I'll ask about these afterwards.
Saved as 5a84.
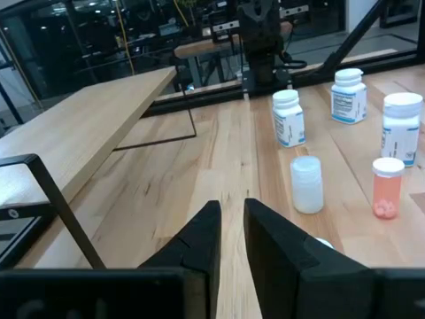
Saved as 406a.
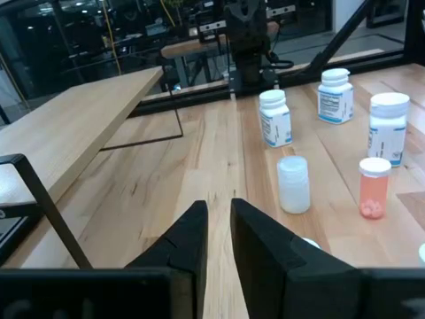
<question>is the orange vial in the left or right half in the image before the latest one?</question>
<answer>Right</answer>
